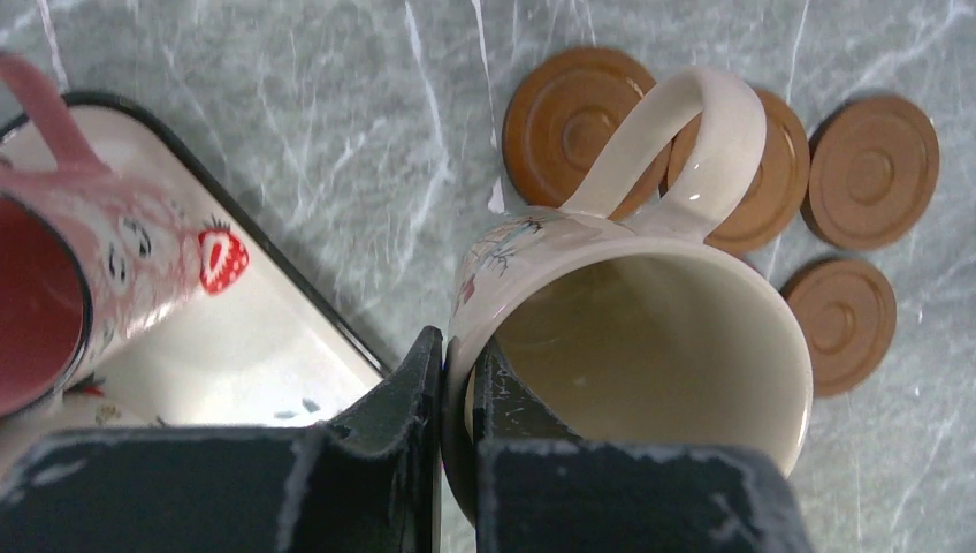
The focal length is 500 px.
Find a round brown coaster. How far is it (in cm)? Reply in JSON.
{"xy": [574, 100], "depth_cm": 30.2}
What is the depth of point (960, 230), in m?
0.39
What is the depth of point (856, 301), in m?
0.38
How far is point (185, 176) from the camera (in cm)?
26.7
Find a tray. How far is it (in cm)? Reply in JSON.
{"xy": [256, 360], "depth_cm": 29.9}
